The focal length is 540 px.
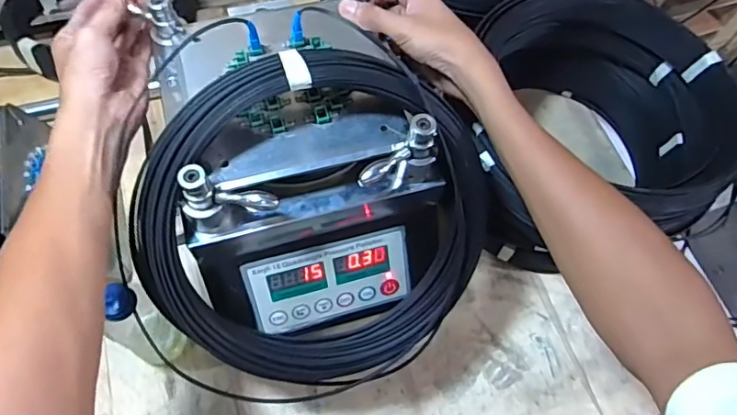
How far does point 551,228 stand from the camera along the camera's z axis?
408 mm

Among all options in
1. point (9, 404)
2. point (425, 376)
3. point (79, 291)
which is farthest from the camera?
point (425, 376)

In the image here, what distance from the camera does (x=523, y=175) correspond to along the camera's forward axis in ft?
1.379

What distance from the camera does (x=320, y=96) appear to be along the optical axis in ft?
1.462

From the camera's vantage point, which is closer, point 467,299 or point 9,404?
point 9,404

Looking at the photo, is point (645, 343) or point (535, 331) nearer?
point (645, 343)

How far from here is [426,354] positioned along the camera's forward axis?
24.99 inches

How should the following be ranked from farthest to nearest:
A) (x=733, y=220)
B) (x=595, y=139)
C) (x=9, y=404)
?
(x=733, y=220), (x=595, y=139), (x=9, y=404)

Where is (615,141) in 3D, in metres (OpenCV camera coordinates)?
(0.361, -0.096, 0.787)

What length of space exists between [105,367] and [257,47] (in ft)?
1.330

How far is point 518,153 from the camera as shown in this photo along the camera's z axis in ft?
1.384

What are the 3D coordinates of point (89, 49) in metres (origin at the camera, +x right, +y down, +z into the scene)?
(-0.218, -0.124, 0.421)

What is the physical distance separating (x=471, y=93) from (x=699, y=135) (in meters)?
0.327

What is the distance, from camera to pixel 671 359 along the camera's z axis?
0.345 metres

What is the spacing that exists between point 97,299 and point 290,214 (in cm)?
15.4

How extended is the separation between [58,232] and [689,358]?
1.341ft

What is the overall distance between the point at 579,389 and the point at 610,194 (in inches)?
13.13

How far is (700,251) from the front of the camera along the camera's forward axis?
162.7cm

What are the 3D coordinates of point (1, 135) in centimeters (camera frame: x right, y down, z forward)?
(-37.4, -7.4, 54.8)

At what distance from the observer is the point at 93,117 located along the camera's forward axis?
0.408 m

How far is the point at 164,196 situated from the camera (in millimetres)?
393

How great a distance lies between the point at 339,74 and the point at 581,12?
0.388m

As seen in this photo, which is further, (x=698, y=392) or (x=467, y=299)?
(x=467, y=299)
